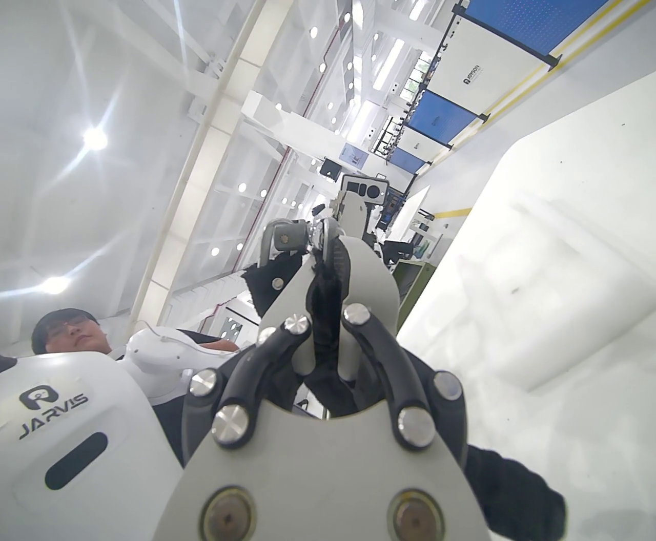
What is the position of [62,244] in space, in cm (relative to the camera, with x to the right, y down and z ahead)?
(-356.6, -23.3, 306.3)

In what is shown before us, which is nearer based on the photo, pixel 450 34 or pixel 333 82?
pixel 450 34

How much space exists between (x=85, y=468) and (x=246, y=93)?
4.90 meters

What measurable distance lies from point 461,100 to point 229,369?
14.232ft

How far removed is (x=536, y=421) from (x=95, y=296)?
5374 millimetres

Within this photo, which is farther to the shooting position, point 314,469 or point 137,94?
point 137,94

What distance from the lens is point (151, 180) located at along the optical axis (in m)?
3.82

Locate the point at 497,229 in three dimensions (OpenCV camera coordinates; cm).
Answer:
(31.7, -6.0, 44.8)

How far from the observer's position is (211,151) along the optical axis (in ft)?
13.32

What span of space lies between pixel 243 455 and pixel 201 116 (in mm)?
5165

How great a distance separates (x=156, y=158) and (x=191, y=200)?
2.605ft

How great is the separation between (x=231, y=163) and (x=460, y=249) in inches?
199.12

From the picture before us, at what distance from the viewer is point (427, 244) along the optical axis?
3061 mm

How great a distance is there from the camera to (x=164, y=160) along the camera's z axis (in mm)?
3877

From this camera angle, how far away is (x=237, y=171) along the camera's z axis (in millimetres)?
4962

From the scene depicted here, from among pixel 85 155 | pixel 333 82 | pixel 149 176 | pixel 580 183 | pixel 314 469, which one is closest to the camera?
pixel 314 469

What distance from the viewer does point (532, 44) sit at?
2137mm

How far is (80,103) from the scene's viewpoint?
8.464 ft

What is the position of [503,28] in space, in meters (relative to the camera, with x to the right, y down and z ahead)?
(1.693, -2.240, 2.135)

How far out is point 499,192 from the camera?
1.691 feet

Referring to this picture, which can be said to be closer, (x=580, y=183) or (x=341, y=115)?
(x=580, y=183)

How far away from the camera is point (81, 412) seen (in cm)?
25.0

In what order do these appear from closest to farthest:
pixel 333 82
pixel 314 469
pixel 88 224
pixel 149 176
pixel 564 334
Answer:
pixel 314 469 < pixel 564 334 < pixel 88 224 < pixel 149 176 < pixel 333 82
